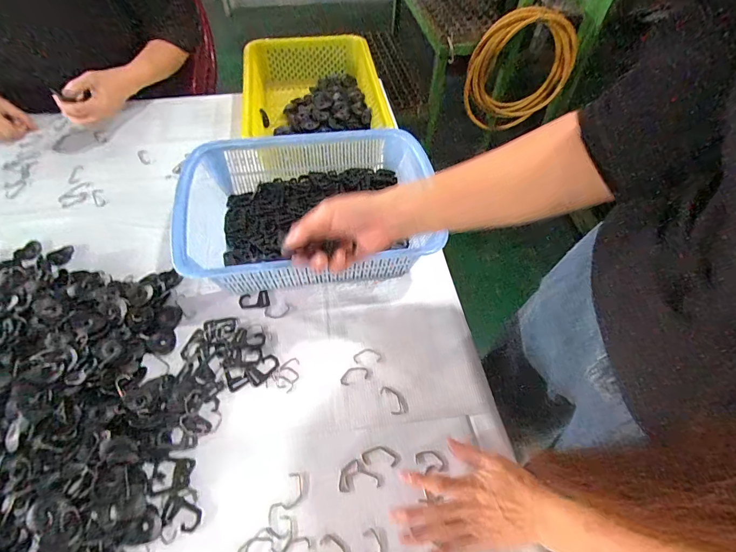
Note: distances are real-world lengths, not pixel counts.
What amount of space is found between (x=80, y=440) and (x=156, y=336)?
141 millimetres

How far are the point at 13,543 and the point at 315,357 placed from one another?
345 millimetres

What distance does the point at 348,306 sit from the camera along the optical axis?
0.555 m

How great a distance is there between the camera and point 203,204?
0.603 m

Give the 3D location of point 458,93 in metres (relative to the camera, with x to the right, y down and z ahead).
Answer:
(0.340, -0.683, 1.436)

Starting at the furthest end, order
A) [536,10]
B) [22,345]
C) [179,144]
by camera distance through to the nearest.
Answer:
[536,10], [179,144], [22,345]

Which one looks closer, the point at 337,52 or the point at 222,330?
the point at 222,330

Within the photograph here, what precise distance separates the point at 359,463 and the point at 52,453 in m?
0.329

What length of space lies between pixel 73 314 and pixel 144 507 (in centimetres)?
25.7

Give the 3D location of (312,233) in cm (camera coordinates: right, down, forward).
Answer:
(-5.7, -4.3, 39.0)

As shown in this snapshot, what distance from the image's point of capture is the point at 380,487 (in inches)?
16.84

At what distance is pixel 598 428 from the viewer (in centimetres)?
36.2

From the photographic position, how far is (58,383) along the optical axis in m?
0.444

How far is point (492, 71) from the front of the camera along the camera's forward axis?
128.6 cm

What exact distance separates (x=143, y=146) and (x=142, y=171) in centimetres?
7.1

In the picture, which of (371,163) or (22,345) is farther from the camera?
(371,163)

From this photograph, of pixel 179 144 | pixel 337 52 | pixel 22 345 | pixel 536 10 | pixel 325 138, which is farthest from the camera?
pixel 536 10

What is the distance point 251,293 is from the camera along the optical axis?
1.822 ft

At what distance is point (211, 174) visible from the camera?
0.604m

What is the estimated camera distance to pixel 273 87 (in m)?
0.853

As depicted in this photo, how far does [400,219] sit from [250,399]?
0.293 m

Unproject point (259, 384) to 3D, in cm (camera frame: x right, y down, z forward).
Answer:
(-13.8, 13.8, 48.9)

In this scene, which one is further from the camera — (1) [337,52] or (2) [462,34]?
(2) [462,34]
